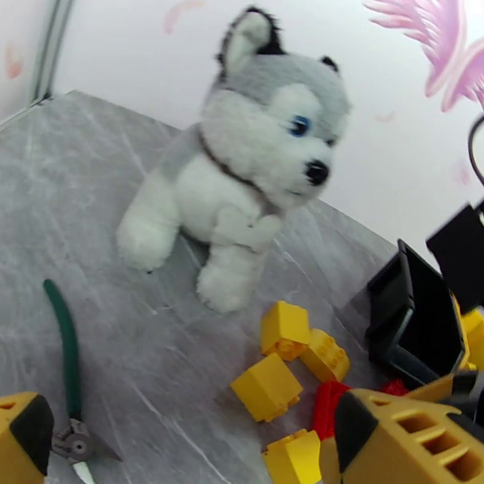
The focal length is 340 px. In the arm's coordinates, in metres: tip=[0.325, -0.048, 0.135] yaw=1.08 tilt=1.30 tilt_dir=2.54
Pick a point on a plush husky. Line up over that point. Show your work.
Plush husky: pixel (256, 158)
Going straight down, the gripper lands at: (119, 463)
Gap right in the image ≈ 0.036 m
Gap up in the image ≈ 0.155 m
Image right, in the arm's axes = (cos(yaw), sin(yaw)) = (cos(1.08), sin(1.08)) = (0.471, 0.882)
Image up, in the arm's axes = (-sin(yaw), cos(yaw)) = (-0.882, 0.471)
Move = gap right · image right + gap up · image up = 0.036 · (0.471, 0.882) + 0.155 · (-0.882, 0.471) = (-0.120, 0.105) m
Target = tip + move = (0.325, -0.048) + (-0.120, 0.105) = (0.205, 0.057) m
Distance to move = √((-0.120)² + 0.105²) = 0.159 m
Lined up already (within 0.02 m)? 0.159 ≥ 0.02, so no
